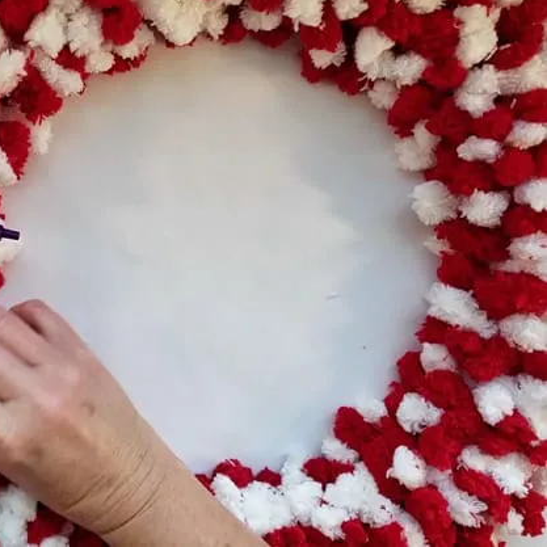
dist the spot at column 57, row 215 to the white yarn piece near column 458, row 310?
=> 23.2 centimetres
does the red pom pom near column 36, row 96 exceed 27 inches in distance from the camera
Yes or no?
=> yes
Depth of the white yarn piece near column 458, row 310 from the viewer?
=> 96.1 centimetres
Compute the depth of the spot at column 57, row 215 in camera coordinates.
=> 97.0 centimetres
